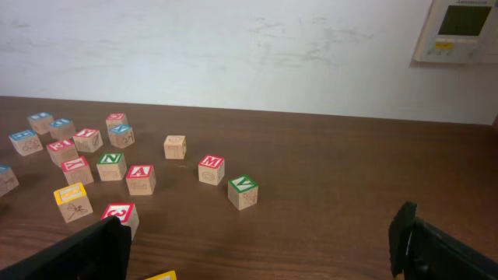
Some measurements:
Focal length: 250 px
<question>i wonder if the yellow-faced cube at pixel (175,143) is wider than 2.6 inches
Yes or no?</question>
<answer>no</answer>
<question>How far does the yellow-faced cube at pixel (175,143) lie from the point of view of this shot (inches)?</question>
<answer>16.6</answer>
